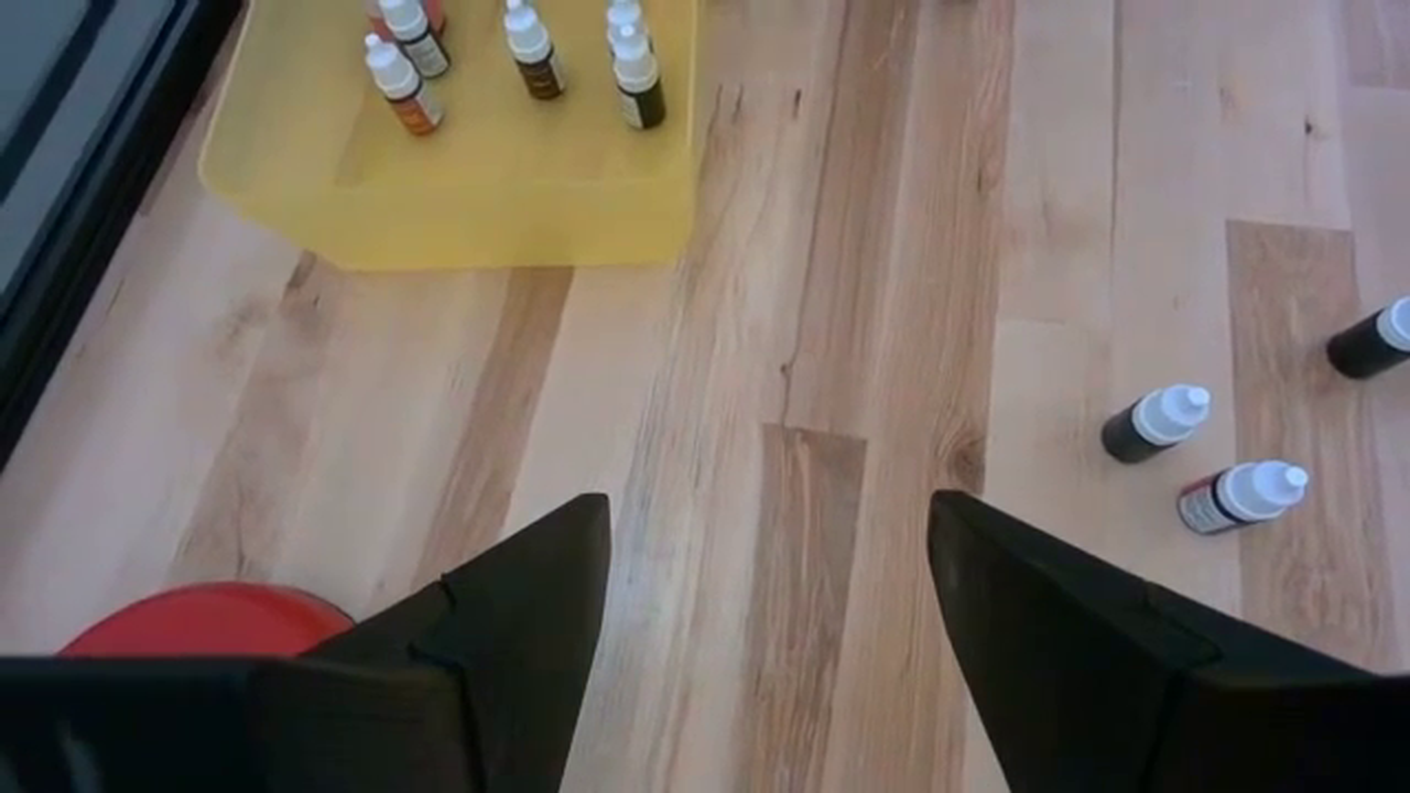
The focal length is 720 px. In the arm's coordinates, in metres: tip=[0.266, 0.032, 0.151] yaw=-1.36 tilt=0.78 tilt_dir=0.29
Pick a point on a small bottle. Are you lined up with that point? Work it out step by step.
Small bottle: at (1157, 421)
Where the gripper would land if lowered straight down: (779, 642)
Error right in the image ≈ 0.126 m
Error up in the image ≈ 0.061 m
Image right, in the arm's axes = (cos(yaw), sin(yaw)) = (cos(-1.36), sin(-1.36)) = (0.209, -0.978)
Image up, in the arm's axes = (-sin(yaw), cos(yaw)) = (0.978, 0.209)
Move = error right × image right + error up × image up = 0.126 × (0.209, -0.978) + 0.061 × (0.978, 0.209) = (0.086, -0.110) m
New position = tip + move = (0.266, 0.032) + (0.086, -0.110) = (0.352, -0.078) m
Length of the move = √(0.086² + (-0.110)²) = 0.140 m
Lined up (within 0.02 m)? 0.140 ≥ 0.02, so no
